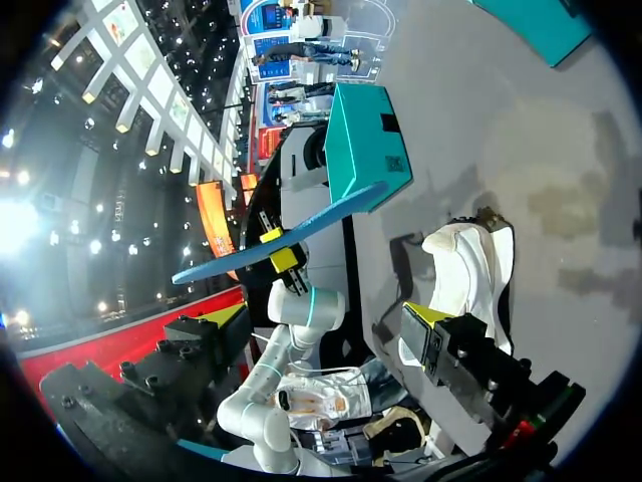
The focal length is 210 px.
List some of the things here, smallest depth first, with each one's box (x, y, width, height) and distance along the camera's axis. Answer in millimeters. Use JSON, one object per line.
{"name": "teal box", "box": [325, 84, 87, 128], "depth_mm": 449}
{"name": "orange banner", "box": [196, 182, 42, 99], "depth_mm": 6553}

